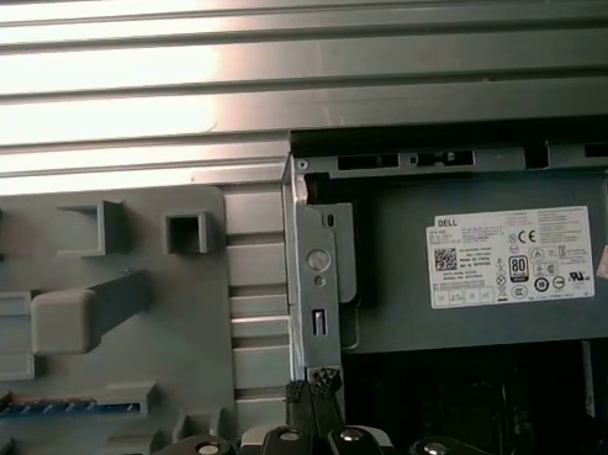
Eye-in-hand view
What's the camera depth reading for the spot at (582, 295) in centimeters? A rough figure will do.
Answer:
23cm
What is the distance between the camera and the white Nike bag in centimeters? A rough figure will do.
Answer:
No white Nike bag visible
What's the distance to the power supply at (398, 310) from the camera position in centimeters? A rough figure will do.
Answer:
23cm
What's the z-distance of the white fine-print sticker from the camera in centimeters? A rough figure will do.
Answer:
23cm
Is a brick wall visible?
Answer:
Nope
